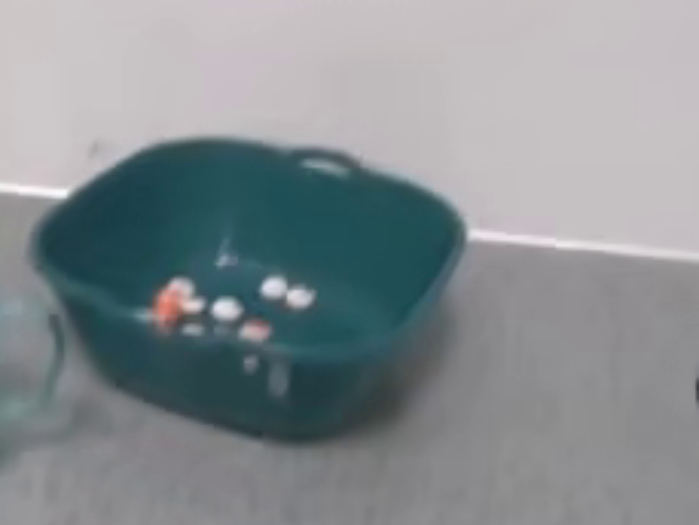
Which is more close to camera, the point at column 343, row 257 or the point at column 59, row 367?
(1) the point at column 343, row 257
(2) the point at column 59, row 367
(2)
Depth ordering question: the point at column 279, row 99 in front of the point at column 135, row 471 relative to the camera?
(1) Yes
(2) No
(2)
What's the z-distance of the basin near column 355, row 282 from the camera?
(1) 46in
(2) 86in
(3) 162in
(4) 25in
(4)
